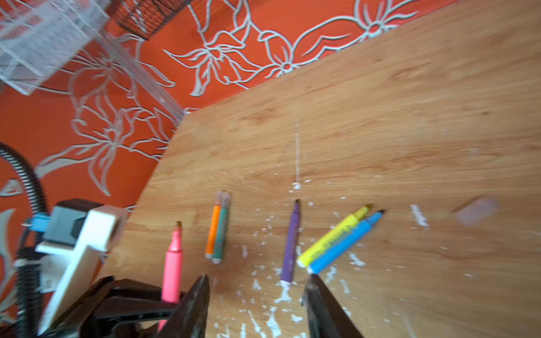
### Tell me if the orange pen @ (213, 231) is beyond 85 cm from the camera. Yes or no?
No.

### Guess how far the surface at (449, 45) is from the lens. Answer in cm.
37.4 cm.

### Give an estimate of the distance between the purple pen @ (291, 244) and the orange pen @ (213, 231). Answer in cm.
16.8 cm.

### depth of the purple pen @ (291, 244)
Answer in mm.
306 mm.

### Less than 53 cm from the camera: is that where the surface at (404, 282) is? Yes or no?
Yes.

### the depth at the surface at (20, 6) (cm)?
49.4 cm.

